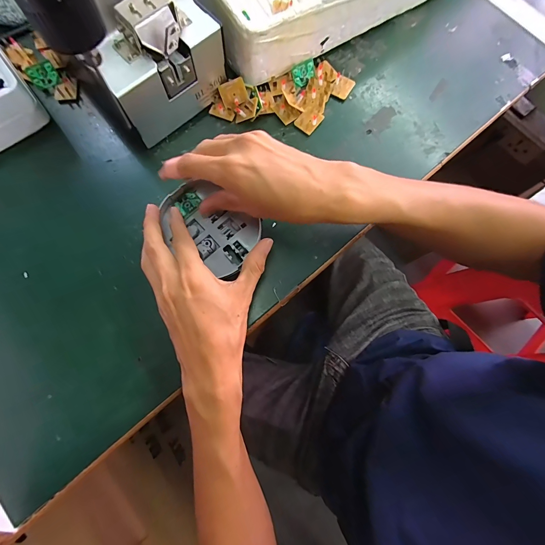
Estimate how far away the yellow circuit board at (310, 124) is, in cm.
33.7
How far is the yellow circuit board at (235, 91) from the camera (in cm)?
33.0
